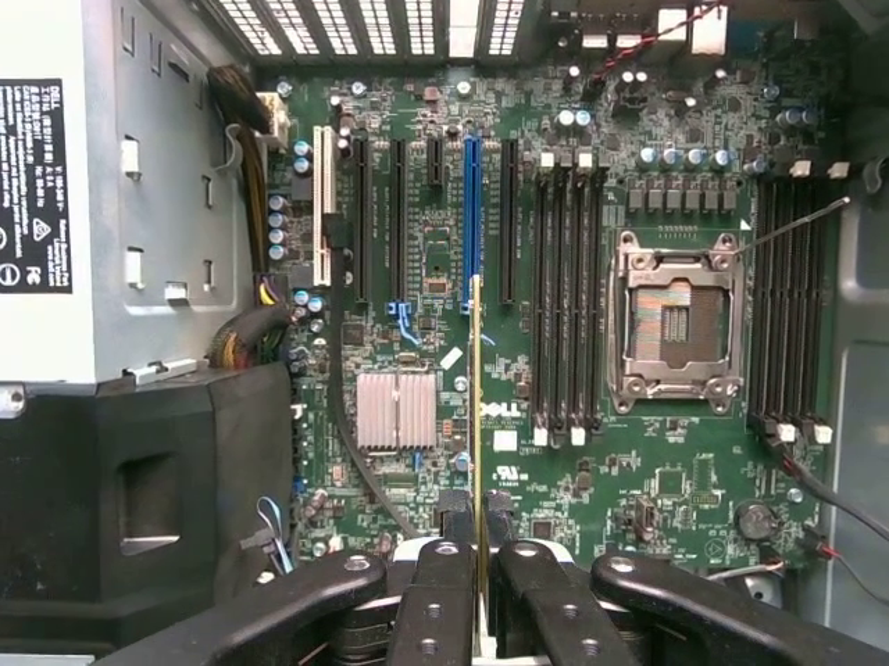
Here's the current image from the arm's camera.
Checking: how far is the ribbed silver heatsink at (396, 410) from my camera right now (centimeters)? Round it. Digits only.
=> 31
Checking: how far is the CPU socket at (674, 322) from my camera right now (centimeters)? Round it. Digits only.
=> 31
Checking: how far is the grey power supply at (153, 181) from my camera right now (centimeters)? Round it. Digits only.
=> 21
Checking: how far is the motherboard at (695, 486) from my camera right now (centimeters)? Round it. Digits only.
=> 32
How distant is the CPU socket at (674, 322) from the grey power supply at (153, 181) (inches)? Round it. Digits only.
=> 11
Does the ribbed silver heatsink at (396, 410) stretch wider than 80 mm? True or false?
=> False.
